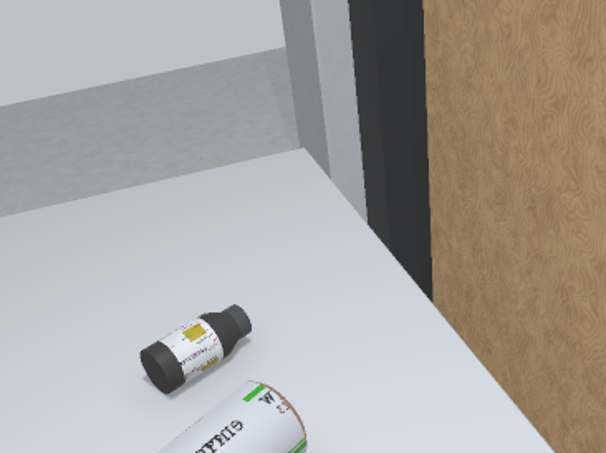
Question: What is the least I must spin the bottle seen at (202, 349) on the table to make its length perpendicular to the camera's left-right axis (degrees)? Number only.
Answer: 50

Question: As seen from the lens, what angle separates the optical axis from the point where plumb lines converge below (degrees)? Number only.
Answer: 63

